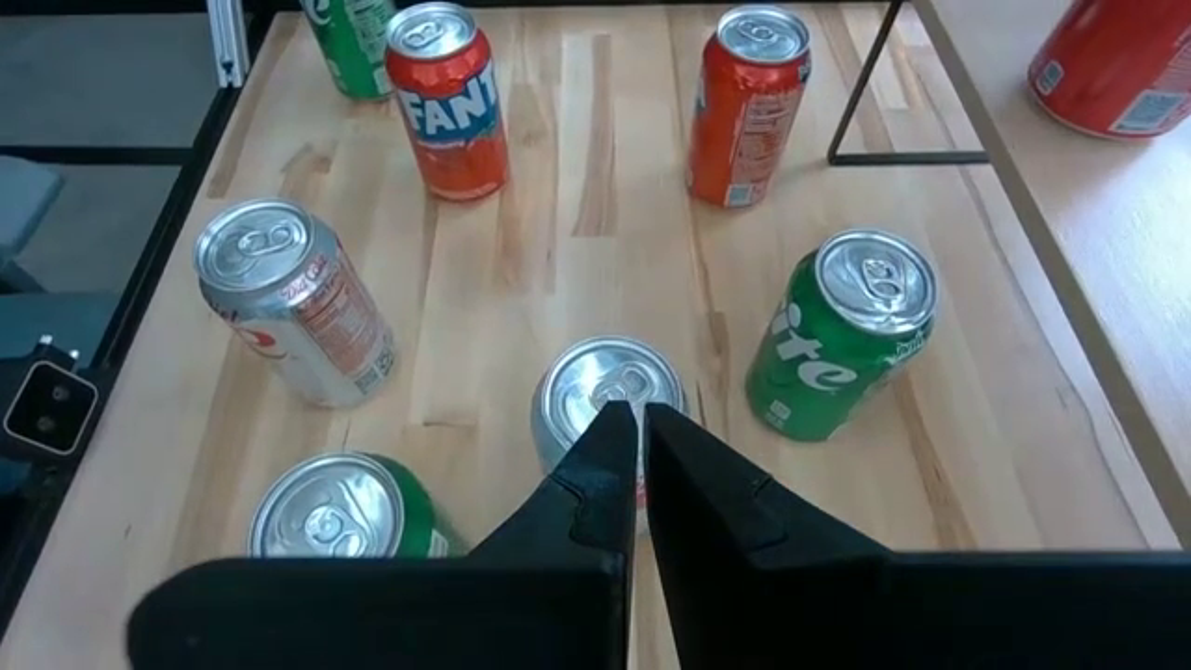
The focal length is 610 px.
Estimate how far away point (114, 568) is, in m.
0.32
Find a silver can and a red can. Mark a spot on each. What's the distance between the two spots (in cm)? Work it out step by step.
Silver can: pixel (283, 289), depth ≈ 27.3 cm
Red can: pixel (440, 53), depth ≈ 34.9 cm
Difference across the image ≈ 15.1 cm
Depth difference = 34.9 - 27.3 = 7.6 cm
Straight-line distance = √(difference across the image² + depth difference²) = √(15.1² + 7.6²) = 16.9 cm
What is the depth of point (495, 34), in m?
0.56
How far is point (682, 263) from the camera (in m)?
0.42
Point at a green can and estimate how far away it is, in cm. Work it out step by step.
Location: (853, 319)
Edges: (788, 284), (885, 382)
Span in the image = √((885 - 788)² + (382 - 284)²) = 138 px
Actual span ≈ 6.1 cm
Distance from the camera = focal length · actual span / span in the image = 610 · 6.1 / 138 = 27.0 cm
